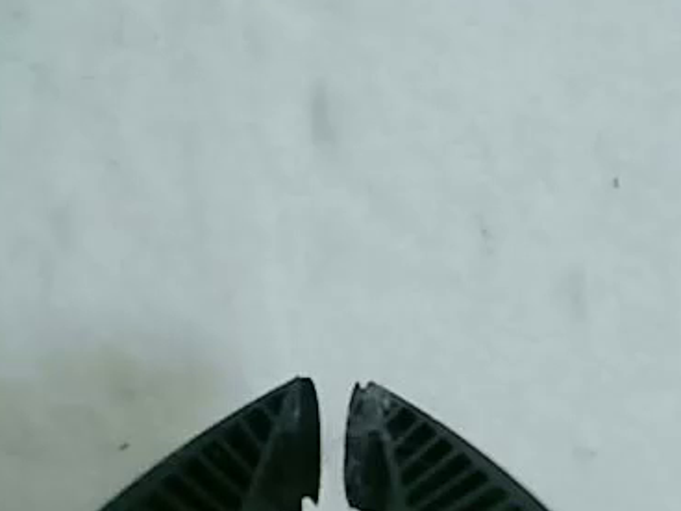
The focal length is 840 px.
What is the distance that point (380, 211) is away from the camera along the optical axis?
164 mm

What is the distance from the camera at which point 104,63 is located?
0.15 metres

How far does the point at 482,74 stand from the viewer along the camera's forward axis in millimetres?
177

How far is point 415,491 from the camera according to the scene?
0.10m

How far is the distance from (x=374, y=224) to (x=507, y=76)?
0.150 feet

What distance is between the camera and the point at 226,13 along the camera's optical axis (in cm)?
16.1

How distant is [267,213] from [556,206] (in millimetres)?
62

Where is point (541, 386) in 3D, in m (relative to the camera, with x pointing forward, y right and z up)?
(0.168, 0.040, -0.026)

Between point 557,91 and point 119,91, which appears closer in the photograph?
point 119,91

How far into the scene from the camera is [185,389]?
5.72 inches

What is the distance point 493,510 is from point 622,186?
0.341 feet

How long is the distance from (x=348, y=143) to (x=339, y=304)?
1.25 inches

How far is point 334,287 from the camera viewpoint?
158 millimetres

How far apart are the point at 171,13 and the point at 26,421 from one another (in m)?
0.08

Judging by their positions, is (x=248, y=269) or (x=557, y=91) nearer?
(x=248, y=269)

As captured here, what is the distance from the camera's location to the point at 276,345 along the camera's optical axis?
0.15 m

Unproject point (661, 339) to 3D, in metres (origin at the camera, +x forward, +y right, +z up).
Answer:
(0.179, 0.069, -0.018)

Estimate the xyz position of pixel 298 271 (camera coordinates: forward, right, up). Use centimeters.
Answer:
(15.6, -0.8, -0.3)

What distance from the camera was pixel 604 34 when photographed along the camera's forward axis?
0.621 ft

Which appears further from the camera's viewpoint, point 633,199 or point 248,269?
point 633,199

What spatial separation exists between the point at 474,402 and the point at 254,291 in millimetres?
48
